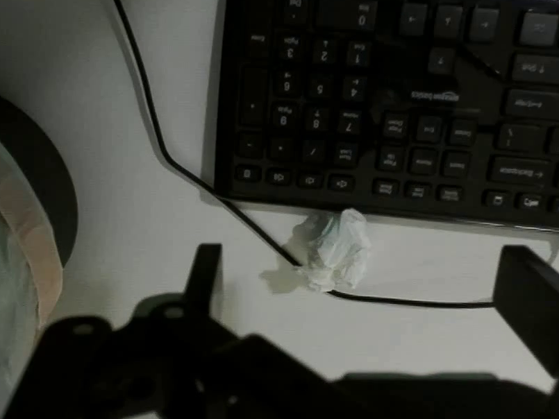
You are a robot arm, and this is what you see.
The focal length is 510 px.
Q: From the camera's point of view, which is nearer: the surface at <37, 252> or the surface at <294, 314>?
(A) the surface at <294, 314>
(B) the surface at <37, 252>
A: (B)
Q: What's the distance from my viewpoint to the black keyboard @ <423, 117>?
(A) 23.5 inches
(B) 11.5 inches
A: (B)
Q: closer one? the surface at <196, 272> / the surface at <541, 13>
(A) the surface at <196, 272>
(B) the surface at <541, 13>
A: (A)
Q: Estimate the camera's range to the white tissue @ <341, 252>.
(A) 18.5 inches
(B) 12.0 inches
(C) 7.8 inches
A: (B)
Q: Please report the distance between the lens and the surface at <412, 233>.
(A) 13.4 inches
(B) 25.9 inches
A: (A)
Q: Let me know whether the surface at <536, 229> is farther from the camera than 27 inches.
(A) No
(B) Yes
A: (A)
